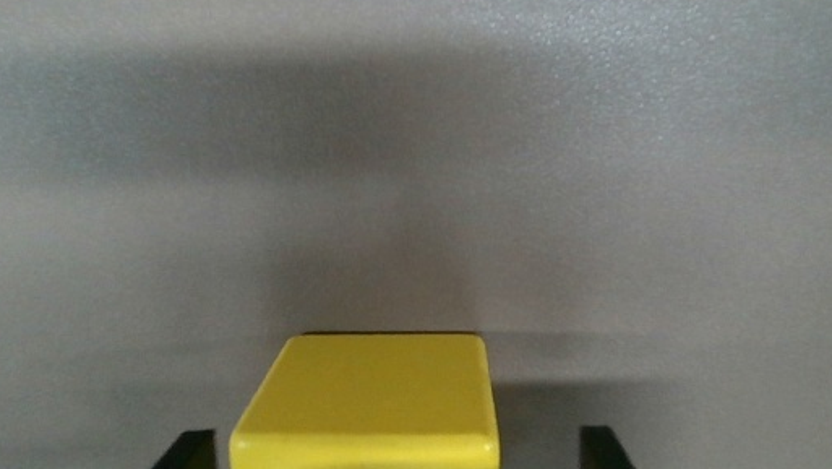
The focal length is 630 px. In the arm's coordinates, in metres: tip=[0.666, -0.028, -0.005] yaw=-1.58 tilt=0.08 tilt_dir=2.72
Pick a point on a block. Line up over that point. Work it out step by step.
Block: pixel (372, 422)
Where the gripper would land: (398, 440)
Error right in the picture ~ -0.001 m
Error up in the picture ~ 0.028 m
Picture right, in the arm's axes = (cos(yaw), sin(yaw)) = (cos(-1.58), sin(-1.58)) = (-0.009, -1.000)
Picture up, in the arm's axes = (-sin(yaw), cos(yaw)) = (1.000, -0.009)
Move = error right * picture right + error up * picture up = -0.001 * (-0.009, -1.000) + 0.028 * (1.000, -0.009) = (0.028, 0.001) m
Target = tip + move = (0.666, -0.028) + (0.028, 0.001) = (0.694, -0.027) m
Length of the move = sqrt(0.028**2 + 0.001**2) = 0.028 m
Already lined up (within 0.02 m)? 0.028 >= 0.02, so no
